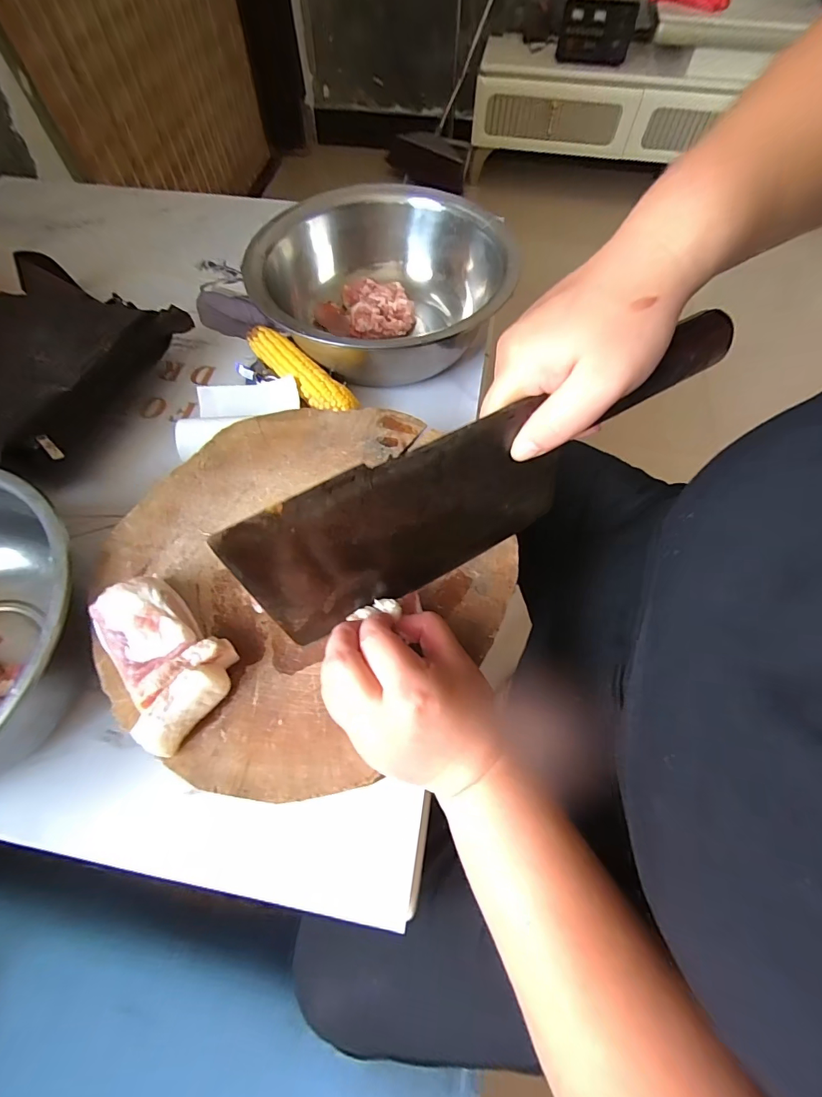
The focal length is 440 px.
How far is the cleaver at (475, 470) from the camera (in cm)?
25.7
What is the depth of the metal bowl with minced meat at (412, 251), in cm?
52.8
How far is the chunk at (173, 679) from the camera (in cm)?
27.9
